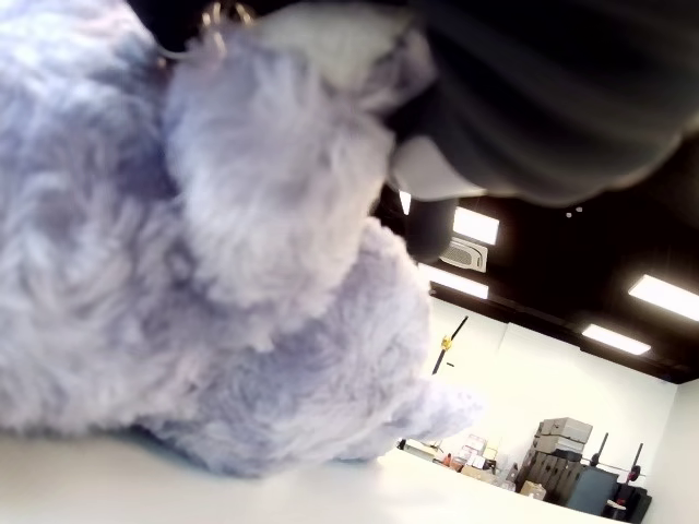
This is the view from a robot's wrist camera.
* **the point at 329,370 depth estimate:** 99 millimeters
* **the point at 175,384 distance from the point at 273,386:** 23 millimeters
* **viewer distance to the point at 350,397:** 107 millimeters
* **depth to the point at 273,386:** 94 millimeters
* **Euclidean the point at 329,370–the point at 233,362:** 22 millimeters
